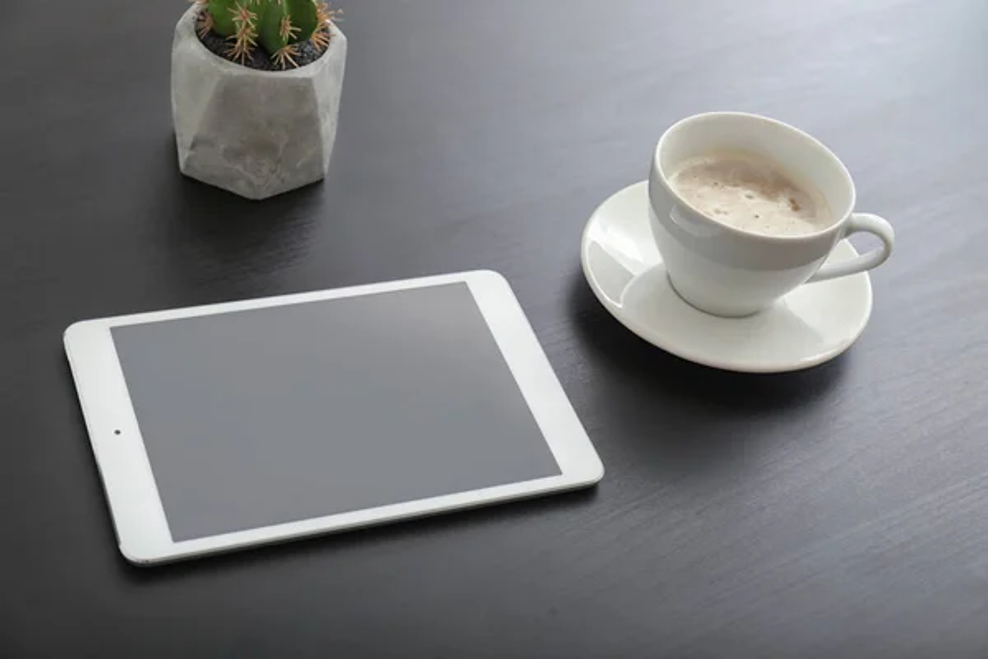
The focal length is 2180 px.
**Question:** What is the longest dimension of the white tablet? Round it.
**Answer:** Estimated 0.20 m.

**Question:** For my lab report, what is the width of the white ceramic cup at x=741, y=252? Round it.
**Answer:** Probably around 0.09 m.

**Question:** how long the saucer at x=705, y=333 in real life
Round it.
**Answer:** I'd put the saucer at x=705, y=333 at 0.13 m.

